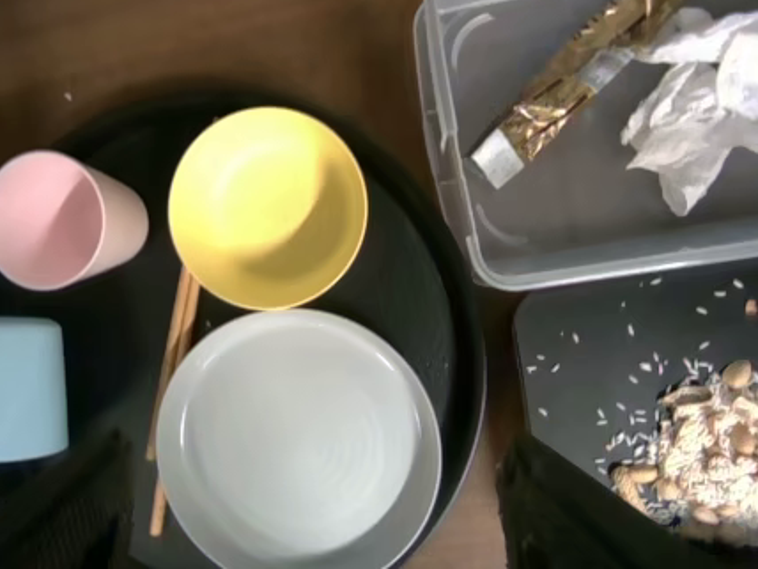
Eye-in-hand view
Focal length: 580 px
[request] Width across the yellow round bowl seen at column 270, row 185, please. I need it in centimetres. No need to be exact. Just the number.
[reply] 13
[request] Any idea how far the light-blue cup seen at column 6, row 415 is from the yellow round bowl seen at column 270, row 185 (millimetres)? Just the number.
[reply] 219
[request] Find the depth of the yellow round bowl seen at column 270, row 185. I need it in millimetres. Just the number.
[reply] 382
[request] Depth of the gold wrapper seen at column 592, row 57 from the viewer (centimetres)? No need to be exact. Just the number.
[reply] 34
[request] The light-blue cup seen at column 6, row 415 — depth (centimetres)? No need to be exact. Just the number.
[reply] 35
